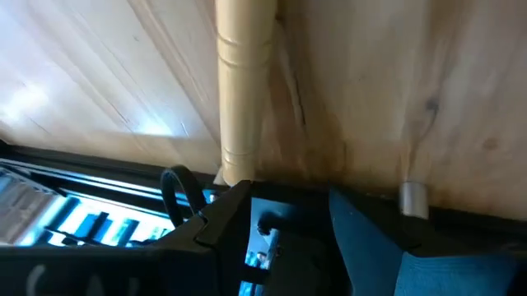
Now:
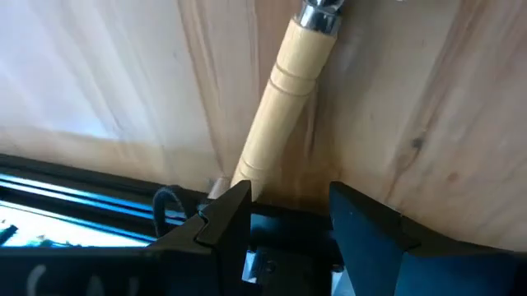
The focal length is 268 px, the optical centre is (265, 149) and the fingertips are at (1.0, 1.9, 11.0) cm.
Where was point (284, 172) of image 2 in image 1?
[283, 150]
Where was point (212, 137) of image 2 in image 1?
[204, 122]
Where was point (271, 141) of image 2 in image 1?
[242, 124]
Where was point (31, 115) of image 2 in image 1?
[58, 117]
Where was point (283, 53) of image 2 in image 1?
[219, 19]
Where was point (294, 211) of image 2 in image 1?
[303, 191]
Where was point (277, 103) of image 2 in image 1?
[231, 80]
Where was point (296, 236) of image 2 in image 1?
[307, 217]
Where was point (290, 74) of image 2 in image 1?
[231, 42]
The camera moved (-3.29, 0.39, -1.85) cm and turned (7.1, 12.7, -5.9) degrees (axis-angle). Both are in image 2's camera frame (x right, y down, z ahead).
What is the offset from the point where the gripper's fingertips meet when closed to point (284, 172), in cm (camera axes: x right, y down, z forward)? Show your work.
In image 1: (283, 150)
Lens distortion: small
Without the rotation = (283, 150) rotated by (-7.1, -12.7, 5.9) degrees = (221, 182)
Disparity in x = 221 - 284 = -63 px
Pixels from centre = 221 - 265 = -44 px
Depth = (focal length * move right - pixels from centre * move ahead) / disparity = (268 * (-3.29) - (-44) * (-1.85)) / (-63) = (-881.72 - 81.4) / (-63) = -963.12 / (-63) = 15.3 cm
Right of the camera = (x - centre x) * depth / focal length = (284 - 265) * 15.3 / 268 = 1.1 cm
Down from the camera = (y - centre y) * depth / focal length = (172 - 149) * 15.3 / 268 = 1.3 cm
Offset = (right, down, depth) - fingertips = (1.1, 1.3, 15.3) - (1.0, 1.9, 11.0) = (0.1, -0.6, 4.3) cm
Between the fingers? no
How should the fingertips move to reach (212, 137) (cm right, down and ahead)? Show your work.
In image 1: (204, 122)
Lens distortion: small
Without the rotation = (204, 122) rotated by (-7.1, -12.7, 5.9) degrees = (139, 145)
Disparity in x = 139 - 212 = -73 px
Pixels from centre = 139 - 265 = -126 px
Depth = (focal length * move right - pixels from centre * move ahead) / disparity = (268 * (-3.29) - (-126) * (-1.85)) / (-73) = (-881.72 - 233.1) / (-73) = -1114.82 / (-73) = 15.3 cm
Right of the camera = (x - centre x) * depth / focal length = (212 - 265) * 15.3 / 268 = -3.0 cm
Down from the camera = (y - centre y) * depth / focal length = (137 - 149) * 15.3 / 268 = -0.7 cm
Offset = (right, down, depth) - fingertips = (-3.0, -0.7, 15.3) - (1.0, 1.9, 11.0) = (-4.0, -2.6, 4.3) cm
Between the fingers? no
